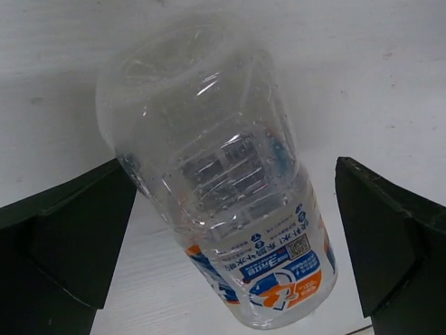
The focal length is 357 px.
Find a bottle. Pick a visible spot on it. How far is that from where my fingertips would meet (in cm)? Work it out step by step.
Where the fingertips would meet: pixel (234, 164), depth ~ 14.9 cm
Bottle: pixel (228, 212), depth ~ 14.2 cm
Ahead = object depth - fingertip depth = 14.2 - 14.9 = -0.7 cm
Right of the fingertips ~ -0.2 cm
Down from the fingertips ~ 1.9 cm
Distance = sqrt(ahead**2 + right**2 + down**2) = sqrt((-0.7)**2 + (-0.2)**2 + 1.9**2) = 2.0 cm
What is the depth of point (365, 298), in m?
0.111
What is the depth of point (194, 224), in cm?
14.3
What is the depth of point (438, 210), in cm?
8.8
